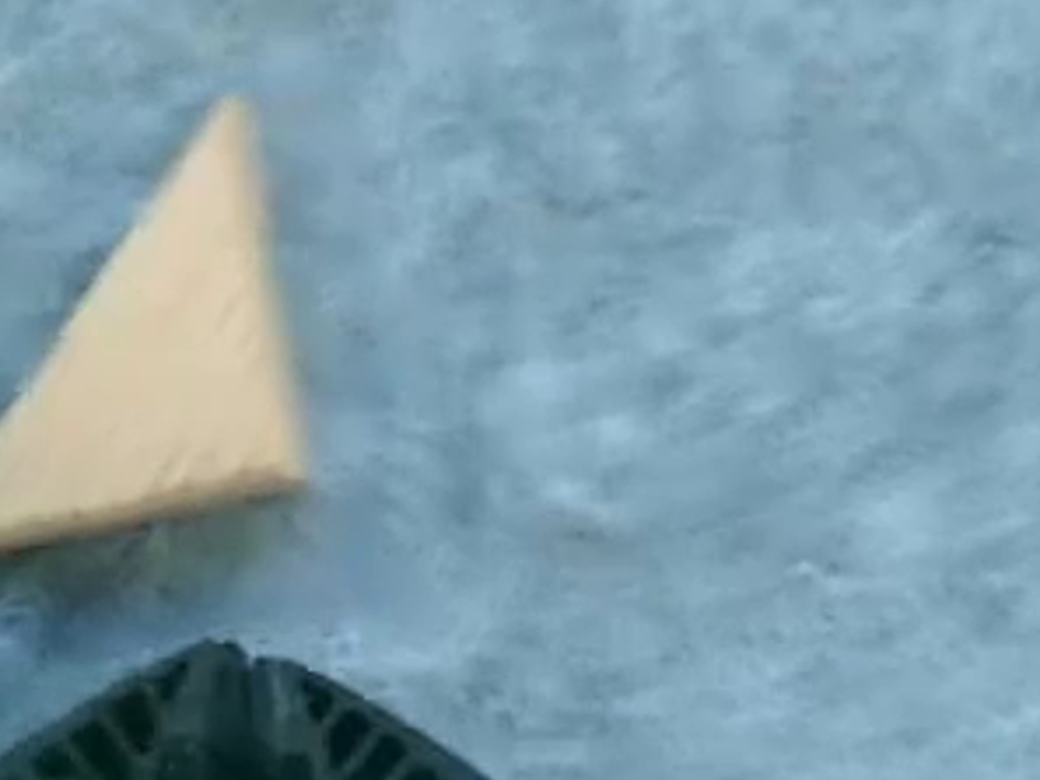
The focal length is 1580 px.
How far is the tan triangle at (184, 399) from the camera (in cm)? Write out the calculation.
Real size: about 2.5 cm
Opposite edges: (68, 321), (306, 482)
Apparent size = sqrt((306 - 68)^2 + (482 - 321)^2) = 287 px
Depth = focal length * real size / apparent size = 1580 * 2.5 / 287 = 13.8 cm
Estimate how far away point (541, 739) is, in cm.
13.4
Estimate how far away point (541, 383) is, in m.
0.139
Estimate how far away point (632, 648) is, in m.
0.135
